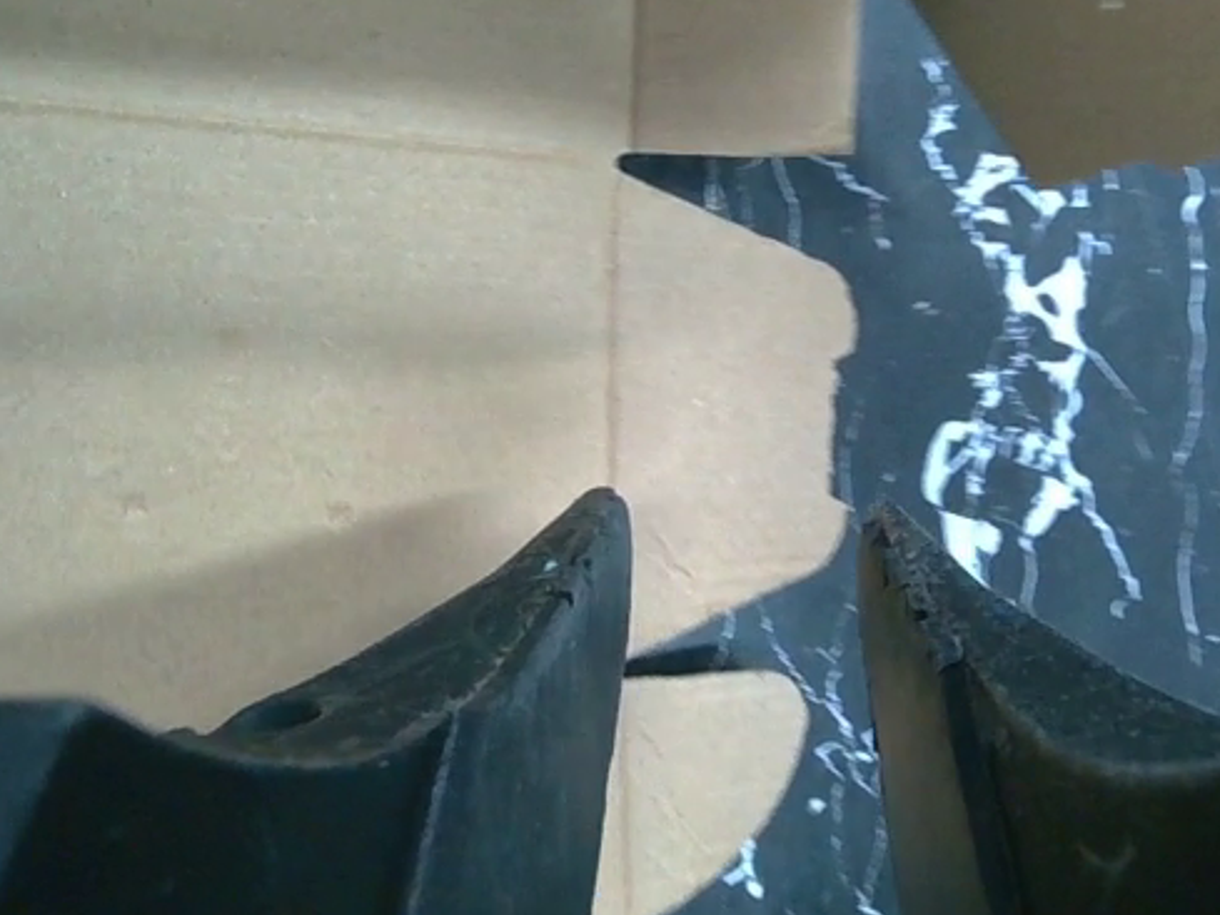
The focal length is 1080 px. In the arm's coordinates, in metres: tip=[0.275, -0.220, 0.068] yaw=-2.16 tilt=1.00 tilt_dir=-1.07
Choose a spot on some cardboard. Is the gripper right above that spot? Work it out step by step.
Cardboard: at (213, 295)
Going straight down, the gripper lands at: (568, 485)
Error right in the picture ≈ -0.057 m
Error up in the picture ≈ 0.032 m
Picture right, in the arm's axes = (cos(yaw), sin(yaw)) = (cos(-2.16), sin(-2.16)) = (-0.556, -0.831)
Picture up, in the arm's axes = (-sin(yaw), cos(yaw)) = (0.831, -0.556)
Move = error right × picture right + error up × picture up = -0.057 × (-0.556, -0.831) + 0.032 × (0.831, -0.556) = (0.058, 0.030) m
Goal = tip + move = (0.275, -0.220) + (0.058, 0.030) = (0.333, -0.190) m
Length of the move = √(0.058² + 0.030²) = 0.065 m
Lined up (within 0.02 m)? 0.065 ≥ 0.02, so no
